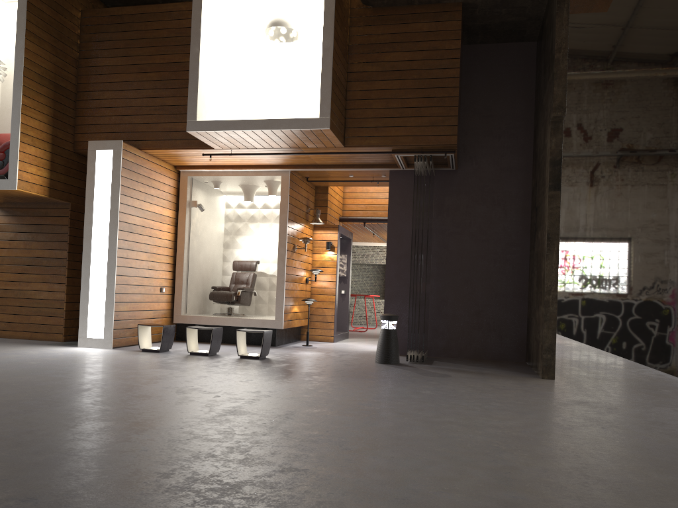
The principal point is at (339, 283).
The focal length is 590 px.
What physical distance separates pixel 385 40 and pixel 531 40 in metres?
2.55

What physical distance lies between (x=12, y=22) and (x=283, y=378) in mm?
7976

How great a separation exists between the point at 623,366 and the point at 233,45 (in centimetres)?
788

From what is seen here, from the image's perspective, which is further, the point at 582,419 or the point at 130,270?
the point at 130,270

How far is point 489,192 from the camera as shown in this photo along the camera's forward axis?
936 cm

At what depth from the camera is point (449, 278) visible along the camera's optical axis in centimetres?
946

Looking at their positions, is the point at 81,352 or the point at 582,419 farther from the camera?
the point at 81,352

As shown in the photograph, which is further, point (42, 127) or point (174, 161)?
point (174, 161)

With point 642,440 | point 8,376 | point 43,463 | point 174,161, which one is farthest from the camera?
point 174,161

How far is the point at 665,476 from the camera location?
3.22 metres

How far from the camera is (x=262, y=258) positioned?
38.5 ft

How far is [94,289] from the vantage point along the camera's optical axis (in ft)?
28.5

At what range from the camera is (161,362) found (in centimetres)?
725

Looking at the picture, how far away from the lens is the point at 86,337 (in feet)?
28.5

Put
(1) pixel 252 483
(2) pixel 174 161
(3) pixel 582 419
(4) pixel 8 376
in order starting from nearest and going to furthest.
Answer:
(1) pixel 252 483
(3) pixel 582 419
(4) pixel 8 376
(2) pixel 174 161

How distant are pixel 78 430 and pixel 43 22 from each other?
738 centimetres

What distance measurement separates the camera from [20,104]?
8263 millimetres

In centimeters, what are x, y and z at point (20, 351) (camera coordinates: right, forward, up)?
(-424, 782, -91)

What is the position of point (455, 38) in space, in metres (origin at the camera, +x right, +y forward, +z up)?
(1.62, 8.15, 3.40)

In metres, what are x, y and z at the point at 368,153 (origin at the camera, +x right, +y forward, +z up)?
(0.42, 8.45, 1.88)

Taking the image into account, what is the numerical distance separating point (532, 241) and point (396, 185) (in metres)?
2.33

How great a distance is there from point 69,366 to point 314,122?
164 inches

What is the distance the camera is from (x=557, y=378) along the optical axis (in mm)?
7382
